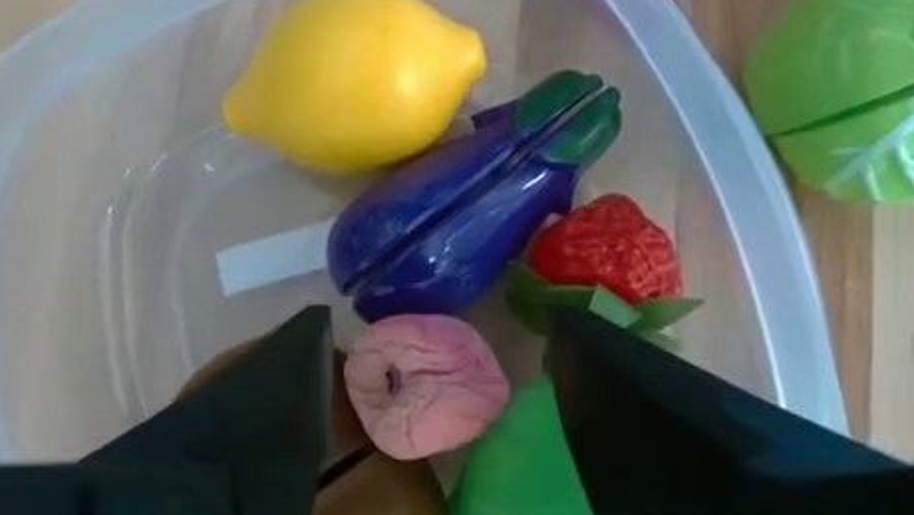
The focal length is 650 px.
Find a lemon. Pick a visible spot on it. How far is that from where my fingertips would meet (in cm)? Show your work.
Where the fingertips would meet: at (449, 331), depth: about 10.9 cm
Lemon: at (350, 72), depth: about 13.6 cm
Ahead = object depth - fingertip depth = 13.6 - 10.9 = 2.7 cm
Right of the fingertips: about -1.8 cm
Down from the fingertips: about -5.0 cm
Distance = sqrt(ahead^2 + right^2 + down^2) = sqrt(2.7^2 + (-1.8)^2 + (-5.0)^2) = 6.0 cm
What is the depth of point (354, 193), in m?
0.172
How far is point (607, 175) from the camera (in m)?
0.162
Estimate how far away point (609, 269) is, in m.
0.125
